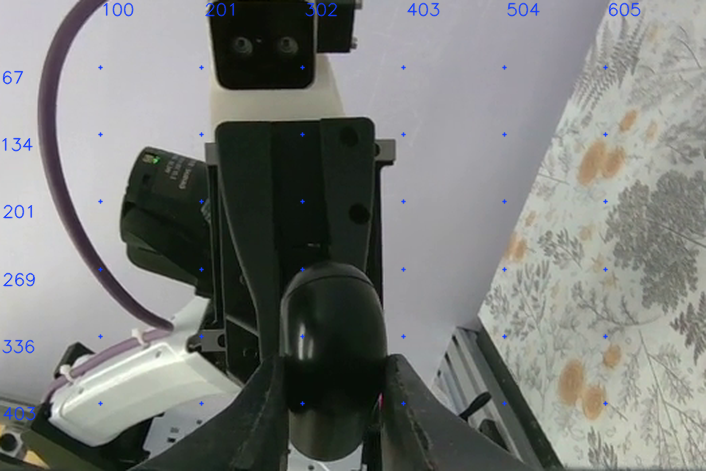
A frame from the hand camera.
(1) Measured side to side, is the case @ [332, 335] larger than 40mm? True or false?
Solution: False.
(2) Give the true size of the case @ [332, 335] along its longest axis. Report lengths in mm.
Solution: Roughly 49mm.
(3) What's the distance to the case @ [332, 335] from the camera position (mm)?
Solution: Roughly 127mm.
